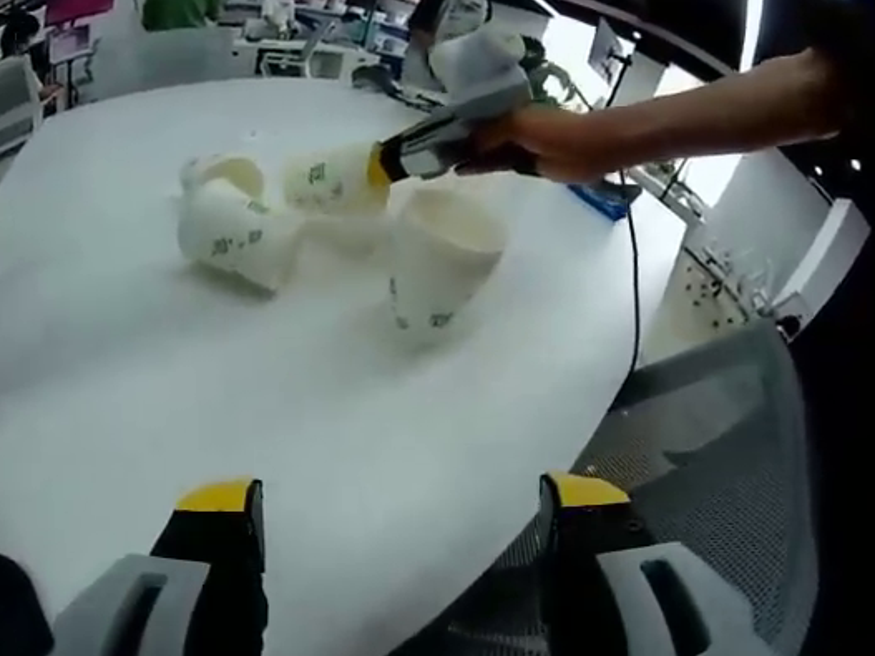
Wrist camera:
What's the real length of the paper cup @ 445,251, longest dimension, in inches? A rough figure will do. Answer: 4 in.
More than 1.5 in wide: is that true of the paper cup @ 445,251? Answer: Yep.
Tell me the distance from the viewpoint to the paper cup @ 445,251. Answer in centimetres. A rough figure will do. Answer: Roughly 20 cm.
